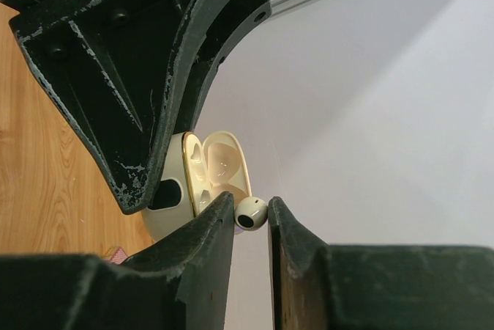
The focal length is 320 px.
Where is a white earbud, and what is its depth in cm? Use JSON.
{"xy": [251, 210], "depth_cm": 13.7}
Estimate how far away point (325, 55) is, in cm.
73.4
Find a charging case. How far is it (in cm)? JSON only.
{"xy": [206, 171], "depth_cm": 15.6}
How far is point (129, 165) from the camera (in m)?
0.133
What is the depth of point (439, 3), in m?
0.676
